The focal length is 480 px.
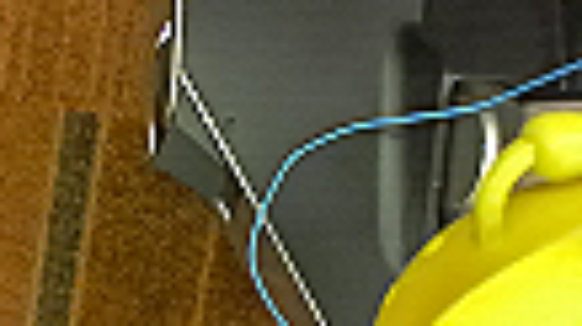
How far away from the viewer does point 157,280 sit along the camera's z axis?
70.5 centimetres

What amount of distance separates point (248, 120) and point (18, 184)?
0.42 metres

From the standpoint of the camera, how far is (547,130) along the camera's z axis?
12.9 centimetres

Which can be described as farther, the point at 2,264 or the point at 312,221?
the point at 2,264

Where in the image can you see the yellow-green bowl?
(547,323)

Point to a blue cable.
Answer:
(264, 211)

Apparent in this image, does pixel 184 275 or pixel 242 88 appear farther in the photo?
pixel 184 275

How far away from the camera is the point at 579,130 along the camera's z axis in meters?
0.13

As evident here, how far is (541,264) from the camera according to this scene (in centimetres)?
14.7

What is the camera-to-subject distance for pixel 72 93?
662 mm

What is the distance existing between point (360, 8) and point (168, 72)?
0.18 m

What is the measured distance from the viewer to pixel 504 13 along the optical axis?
53.3 centimetres

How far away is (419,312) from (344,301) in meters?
0.28

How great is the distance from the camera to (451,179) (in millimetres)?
411

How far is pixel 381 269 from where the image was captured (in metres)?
0.43

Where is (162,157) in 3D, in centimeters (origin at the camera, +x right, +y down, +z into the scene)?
(-12.6, -0.5, 47.3)

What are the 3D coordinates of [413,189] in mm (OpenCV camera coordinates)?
(106, 24, 423)

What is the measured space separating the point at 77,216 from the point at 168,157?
0.28m

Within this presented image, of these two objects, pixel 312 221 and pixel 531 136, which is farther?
pixel 312 221
